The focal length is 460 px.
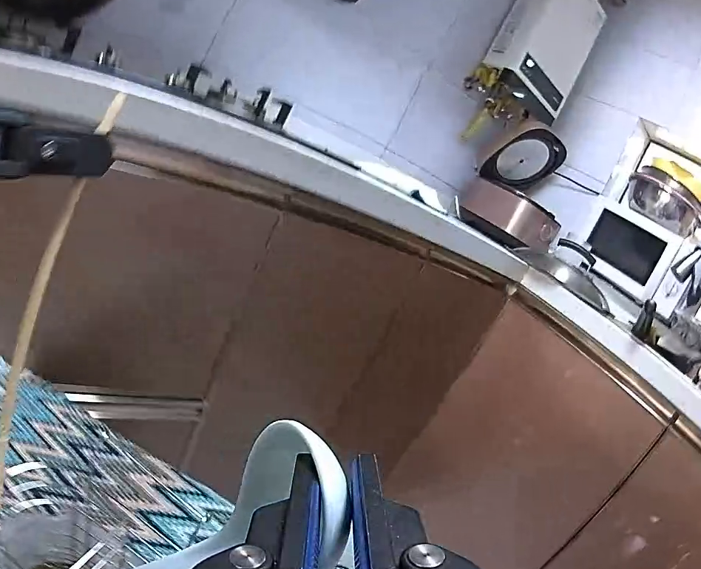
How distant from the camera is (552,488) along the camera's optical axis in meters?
0.796

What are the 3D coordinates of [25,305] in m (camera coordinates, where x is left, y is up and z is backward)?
(0.365, -0.010, -0.420)

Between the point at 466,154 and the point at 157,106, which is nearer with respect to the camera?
the point at 157,106

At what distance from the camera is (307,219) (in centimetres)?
59.1

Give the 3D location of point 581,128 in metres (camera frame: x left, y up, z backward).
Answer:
(-0.835, 0.593, -1.450)

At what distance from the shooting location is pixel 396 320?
0.797m

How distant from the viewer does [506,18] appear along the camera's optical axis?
126.4 centimetres

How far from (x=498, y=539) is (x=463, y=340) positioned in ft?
1.482

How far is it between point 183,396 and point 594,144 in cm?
152.7

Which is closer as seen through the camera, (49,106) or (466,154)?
(49,106)

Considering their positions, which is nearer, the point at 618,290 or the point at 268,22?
the point at 268,22

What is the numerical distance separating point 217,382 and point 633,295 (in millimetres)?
1198

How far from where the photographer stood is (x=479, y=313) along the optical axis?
0.938 metres

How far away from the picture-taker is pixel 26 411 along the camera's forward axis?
382mm

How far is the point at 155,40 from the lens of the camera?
32.62 inches

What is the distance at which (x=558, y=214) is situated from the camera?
1.468 meters

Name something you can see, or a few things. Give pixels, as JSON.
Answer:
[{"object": "pale blue ceramic spoon", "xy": [271, 468]}, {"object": "round holder", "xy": [59, 557]}]

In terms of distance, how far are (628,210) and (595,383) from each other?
783mm
